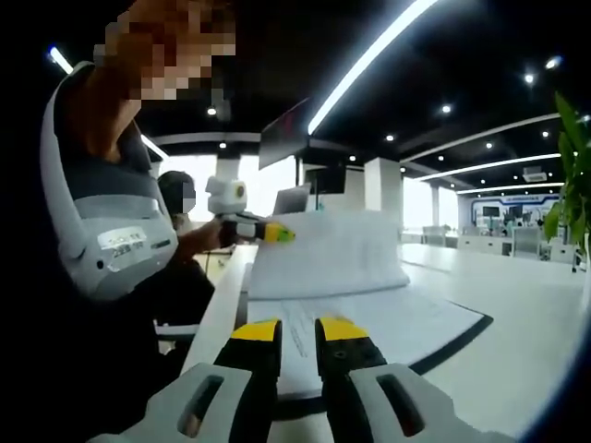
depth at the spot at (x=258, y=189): 471 centimetres
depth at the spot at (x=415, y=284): 35 centimetres
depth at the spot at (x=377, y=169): 451 centimetres
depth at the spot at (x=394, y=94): 226 centimetres
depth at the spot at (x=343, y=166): 226 centimetres
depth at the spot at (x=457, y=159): 364 centimetres
